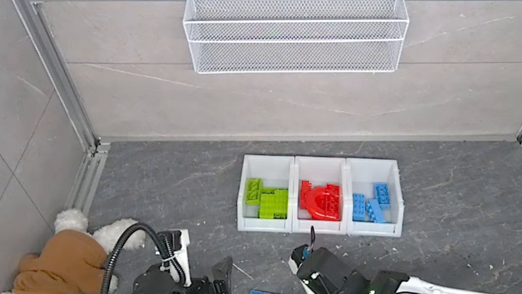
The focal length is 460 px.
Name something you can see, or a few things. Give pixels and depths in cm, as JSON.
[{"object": "white brown plush toy", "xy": [64, 272], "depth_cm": 88.7}]
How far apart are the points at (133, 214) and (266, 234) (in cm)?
32.1
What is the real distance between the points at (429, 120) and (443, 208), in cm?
26.4
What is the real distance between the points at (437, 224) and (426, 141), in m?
0.264
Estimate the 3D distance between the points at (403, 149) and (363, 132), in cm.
11.9
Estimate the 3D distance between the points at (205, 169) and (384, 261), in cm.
50.1
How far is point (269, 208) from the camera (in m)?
1.053
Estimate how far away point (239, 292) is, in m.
0.952
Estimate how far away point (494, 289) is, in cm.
96.2
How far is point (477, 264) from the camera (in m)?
0.997
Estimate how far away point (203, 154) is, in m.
1.203
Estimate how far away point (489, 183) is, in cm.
114.2
